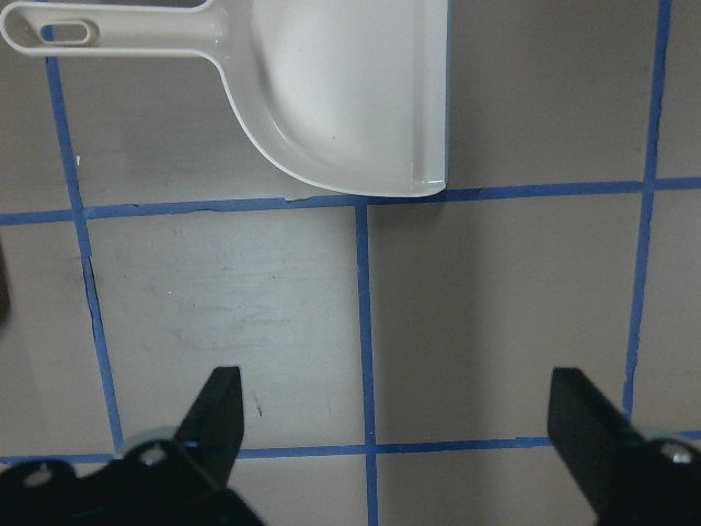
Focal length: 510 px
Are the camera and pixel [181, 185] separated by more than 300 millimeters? yes
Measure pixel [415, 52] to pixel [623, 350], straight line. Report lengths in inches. 12.2 inches
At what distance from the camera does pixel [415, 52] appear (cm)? 38.6 centimeters
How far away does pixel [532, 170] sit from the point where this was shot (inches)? 16.6 inches
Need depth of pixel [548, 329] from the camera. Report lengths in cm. 44.2 centimeters
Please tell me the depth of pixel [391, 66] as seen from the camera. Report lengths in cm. 38.8 centimeters
